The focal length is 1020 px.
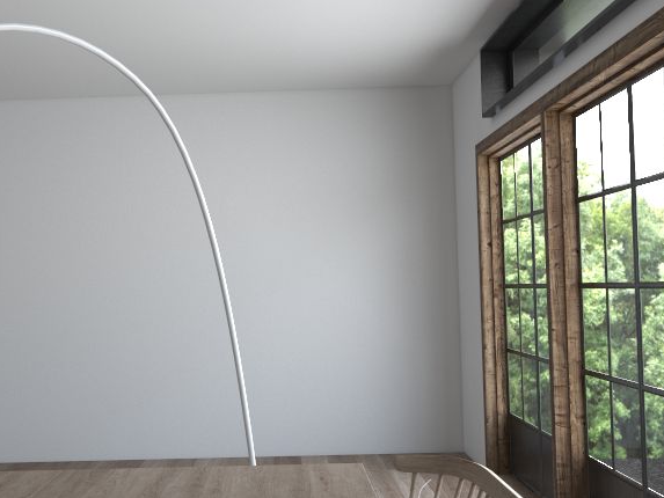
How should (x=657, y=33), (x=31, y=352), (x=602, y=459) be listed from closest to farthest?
(x=657, y=33), (x=602, y=459), (x=31, y=352)

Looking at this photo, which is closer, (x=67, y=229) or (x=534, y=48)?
(x=534, y=48)

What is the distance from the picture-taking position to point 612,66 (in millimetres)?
4286

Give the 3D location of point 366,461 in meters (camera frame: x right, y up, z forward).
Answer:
(0.26, -1.57, 7.62)

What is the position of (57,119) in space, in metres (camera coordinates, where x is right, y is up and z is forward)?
(-2.16, 1.02, 7.92)

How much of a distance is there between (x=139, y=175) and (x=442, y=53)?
2550 millimetres

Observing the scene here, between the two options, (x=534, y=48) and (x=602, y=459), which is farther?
(x=534, y=48)

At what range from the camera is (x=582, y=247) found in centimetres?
526

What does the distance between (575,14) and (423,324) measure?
3.34 meters

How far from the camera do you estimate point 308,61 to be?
703cm

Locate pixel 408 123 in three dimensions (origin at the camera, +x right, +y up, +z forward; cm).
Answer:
(59, 98, 806)

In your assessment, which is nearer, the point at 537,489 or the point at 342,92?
the point at 537,489

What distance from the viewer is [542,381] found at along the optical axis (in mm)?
6110

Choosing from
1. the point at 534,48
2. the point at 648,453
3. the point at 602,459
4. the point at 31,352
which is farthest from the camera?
the point at 31,352

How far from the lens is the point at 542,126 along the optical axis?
5373mm

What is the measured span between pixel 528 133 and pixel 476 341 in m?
1.87

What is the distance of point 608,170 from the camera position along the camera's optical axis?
4808 millimetres

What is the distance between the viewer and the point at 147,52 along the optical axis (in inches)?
258

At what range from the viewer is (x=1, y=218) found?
7.87 m

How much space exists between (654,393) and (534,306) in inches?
77.3

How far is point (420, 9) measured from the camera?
5826mm

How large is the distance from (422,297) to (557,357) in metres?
2.75

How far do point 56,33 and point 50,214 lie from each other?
212 inches
